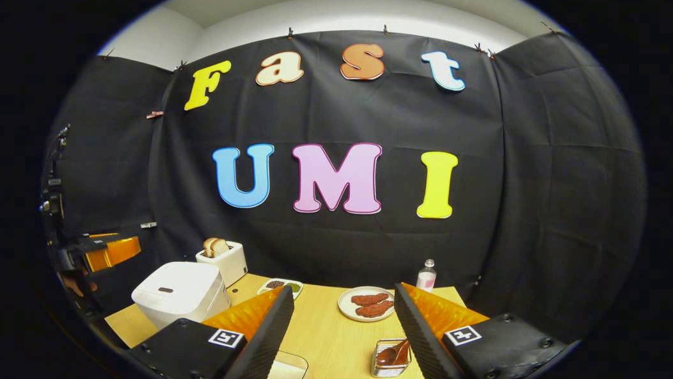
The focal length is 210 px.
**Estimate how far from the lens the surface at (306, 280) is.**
33.9 in

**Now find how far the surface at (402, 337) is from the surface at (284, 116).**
39.9 in

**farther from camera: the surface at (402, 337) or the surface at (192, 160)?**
the surface at (192, 160)

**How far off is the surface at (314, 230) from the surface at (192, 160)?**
28.2 in

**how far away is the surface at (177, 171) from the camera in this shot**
31.5 in

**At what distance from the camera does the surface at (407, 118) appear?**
30.4 in

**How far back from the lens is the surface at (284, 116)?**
32.5 in

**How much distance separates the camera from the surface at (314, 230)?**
33.0 in

